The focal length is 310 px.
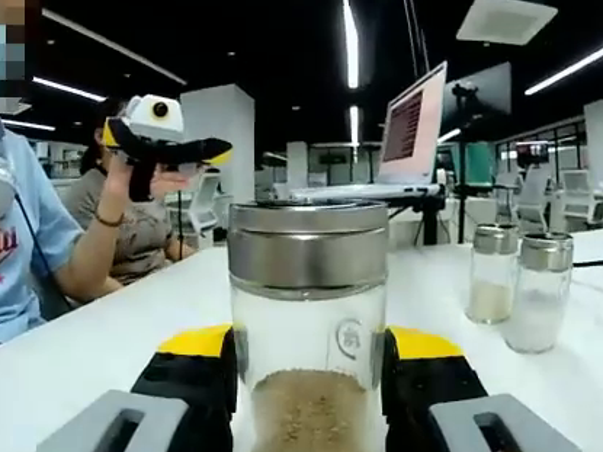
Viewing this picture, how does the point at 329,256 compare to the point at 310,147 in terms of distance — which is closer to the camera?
the point at 329,256

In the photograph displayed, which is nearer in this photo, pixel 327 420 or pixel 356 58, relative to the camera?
pixel 327 420

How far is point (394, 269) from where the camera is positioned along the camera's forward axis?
452mm

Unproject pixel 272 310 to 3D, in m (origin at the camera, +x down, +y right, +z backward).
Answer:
(0.023, -0.008, -0.082)

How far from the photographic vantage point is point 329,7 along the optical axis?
2501mm

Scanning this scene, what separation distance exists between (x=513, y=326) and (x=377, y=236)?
0.192 metres

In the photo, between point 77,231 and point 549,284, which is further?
point 77,231

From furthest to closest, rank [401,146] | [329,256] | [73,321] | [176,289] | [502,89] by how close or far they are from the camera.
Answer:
[502,89]
[401,146]
[176,289]
[73,321]
[329,256]

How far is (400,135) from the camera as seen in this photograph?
69.0 centimetres

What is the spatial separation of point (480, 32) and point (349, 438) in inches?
145.07

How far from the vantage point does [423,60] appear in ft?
2.093

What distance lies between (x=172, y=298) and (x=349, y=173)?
17.743 feet

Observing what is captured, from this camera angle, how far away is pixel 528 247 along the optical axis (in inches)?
6.97

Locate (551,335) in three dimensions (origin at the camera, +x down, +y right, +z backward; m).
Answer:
(0.089, 0.184, -0.162)

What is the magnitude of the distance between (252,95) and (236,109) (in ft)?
2.451

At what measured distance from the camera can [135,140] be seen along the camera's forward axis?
33.5 cm

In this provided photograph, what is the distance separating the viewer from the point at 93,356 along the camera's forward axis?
18.4 centimetres

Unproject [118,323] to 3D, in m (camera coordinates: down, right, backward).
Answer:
(0.100, -0.177, -0.250)

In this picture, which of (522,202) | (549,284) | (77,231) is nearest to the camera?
(549,284)

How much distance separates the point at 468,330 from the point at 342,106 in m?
5.659

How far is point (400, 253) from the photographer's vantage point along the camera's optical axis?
1.816 ft

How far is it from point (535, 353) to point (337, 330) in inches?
7.97

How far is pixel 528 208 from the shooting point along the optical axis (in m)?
2.231
